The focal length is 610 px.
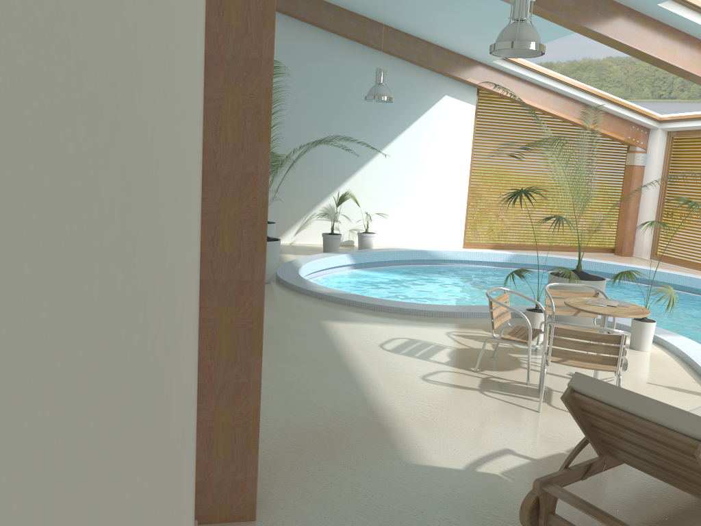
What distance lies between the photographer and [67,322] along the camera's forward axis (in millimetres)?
285

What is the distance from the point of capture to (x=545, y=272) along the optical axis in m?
13.2

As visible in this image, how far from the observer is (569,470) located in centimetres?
309

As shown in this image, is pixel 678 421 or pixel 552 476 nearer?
pixel 678 421

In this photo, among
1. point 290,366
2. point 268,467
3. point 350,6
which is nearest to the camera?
point 268,467

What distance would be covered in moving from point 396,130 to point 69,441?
13.5 meters

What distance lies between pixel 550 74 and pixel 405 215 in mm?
4334

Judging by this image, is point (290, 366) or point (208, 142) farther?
point (290, 366)

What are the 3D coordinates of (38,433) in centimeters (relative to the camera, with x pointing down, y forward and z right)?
(7, 24, -12)

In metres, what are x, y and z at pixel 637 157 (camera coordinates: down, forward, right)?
(-2.50, 14.37, 6.80)

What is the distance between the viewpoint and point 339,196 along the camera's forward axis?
13.4m

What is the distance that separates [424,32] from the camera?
486 inches

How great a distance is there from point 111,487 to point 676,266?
15.2 meters

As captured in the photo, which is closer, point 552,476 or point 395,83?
point 552,476

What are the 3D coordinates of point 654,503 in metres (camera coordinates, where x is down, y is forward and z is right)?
(1.37, 3.46, 1.73)

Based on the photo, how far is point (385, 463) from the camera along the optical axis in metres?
3.74

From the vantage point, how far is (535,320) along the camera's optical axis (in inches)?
263

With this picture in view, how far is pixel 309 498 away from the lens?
3294 mm

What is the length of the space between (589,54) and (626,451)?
1902 cm

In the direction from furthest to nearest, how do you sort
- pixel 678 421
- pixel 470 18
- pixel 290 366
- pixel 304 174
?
1. pixel 304 174
2. pixel 470 18
3. pixel 290 366
4. pixel 678 421

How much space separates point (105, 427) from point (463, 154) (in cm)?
1391

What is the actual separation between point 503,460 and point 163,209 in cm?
358

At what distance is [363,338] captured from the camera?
6402mm
